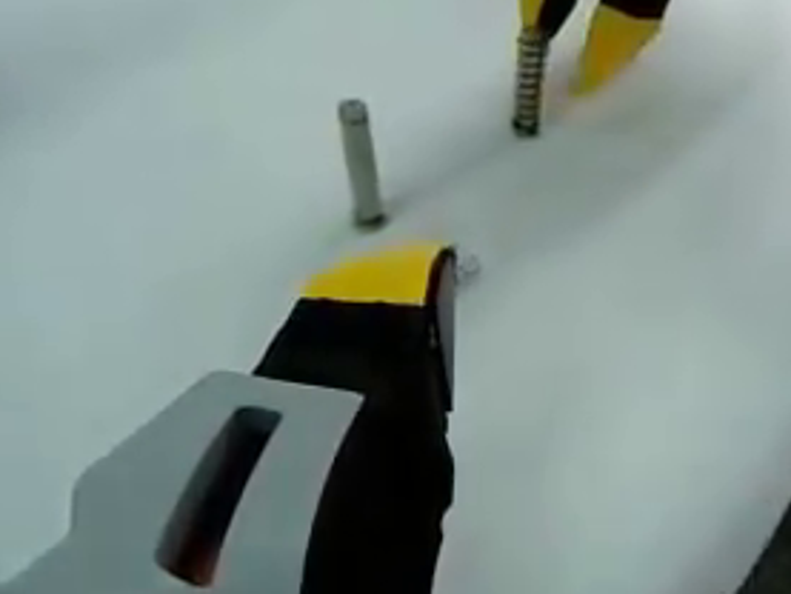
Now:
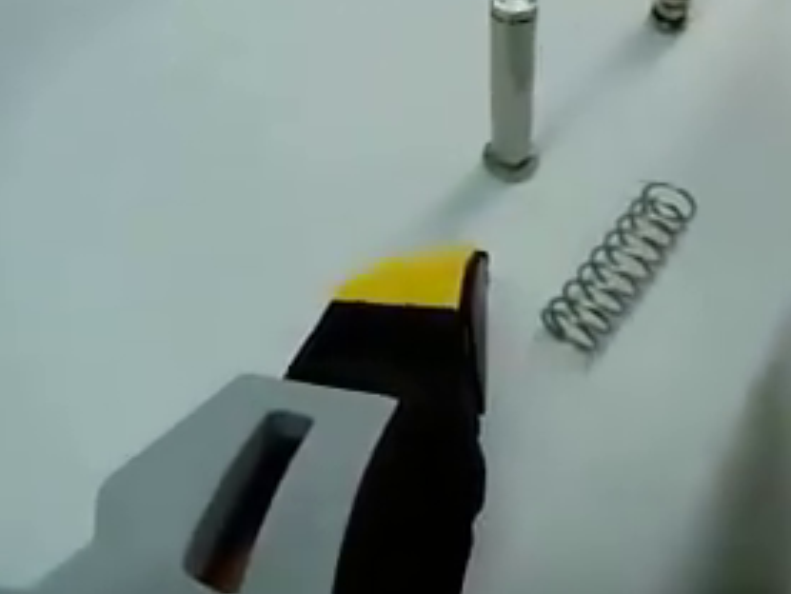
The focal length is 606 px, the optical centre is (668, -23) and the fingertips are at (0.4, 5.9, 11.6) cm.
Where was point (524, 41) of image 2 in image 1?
[368, 139]
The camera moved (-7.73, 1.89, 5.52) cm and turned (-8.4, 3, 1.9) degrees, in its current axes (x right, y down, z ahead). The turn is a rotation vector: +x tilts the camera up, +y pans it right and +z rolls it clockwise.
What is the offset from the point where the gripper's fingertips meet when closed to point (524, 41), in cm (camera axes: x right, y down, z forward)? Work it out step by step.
In image 1: (368, 139)
Lens distortion: too large to triangulate
Estimated depth ≈ 14.1 cm
Right of the camera = (x - centre x) · depth / focal length = (524 - 668) · 14.1 / 606 = -3.4 cm
Down from the camera = (y - centre y) · depth / focal length = (41 - (-23)) · 14.1 / 606 = 1.5 cm
From the fingertips = (right, down, depth) - fingertips = (-3.4, 1.5, 14.1) - (0.4, 5.9, 11.6) = (-3.8, -4.4, 2.5) cm
Would the fingertips close on that exact spot? no
